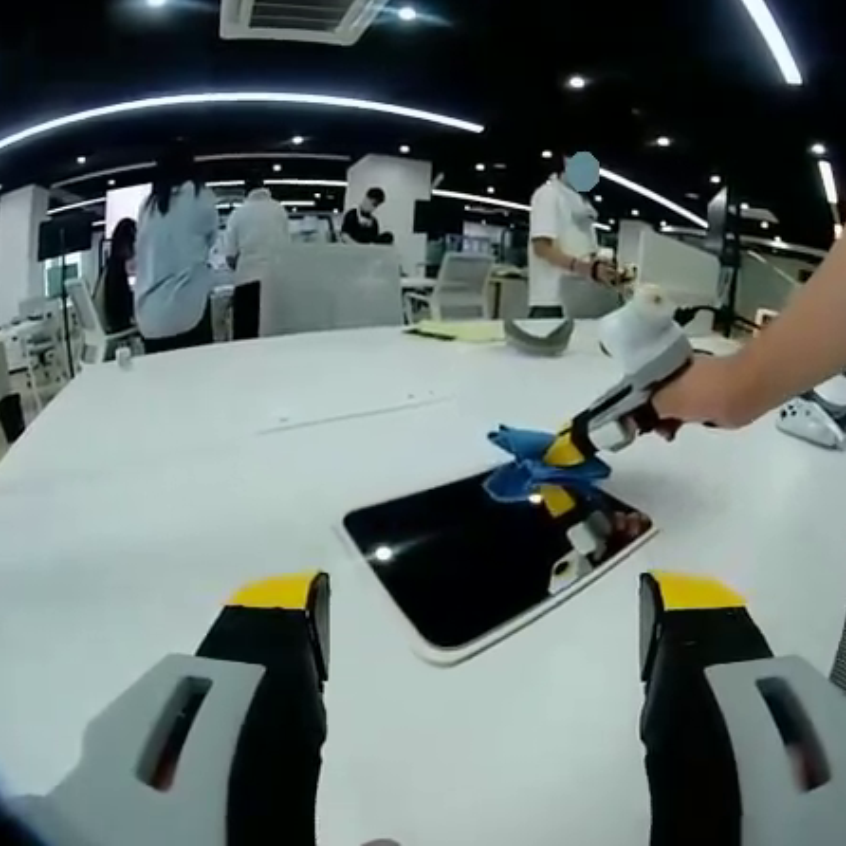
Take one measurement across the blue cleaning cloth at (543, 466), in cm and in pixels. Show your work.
Actual span ≈ 10.4 cm
Endpoints: (508, 464), (609, 472)
Apparent span = √((609 - 508)² + (472 - 464)²) = 101 px
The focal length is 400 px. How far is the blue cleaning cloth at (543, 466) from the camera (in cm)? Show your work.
Depth = focal length × actual span / apparent span = 400 × 10.4 / 101 = 41.2 cm
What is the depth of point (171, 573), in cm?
21.5
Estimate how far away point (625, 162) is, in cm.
458.9
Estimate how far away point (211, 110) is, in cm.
297.5
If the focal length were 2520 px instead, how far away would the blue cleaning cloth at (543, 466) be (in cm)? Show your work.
Depth = focal length × actual span / apparent span = 2520 × 10.4 / 101 = 259.5 cm
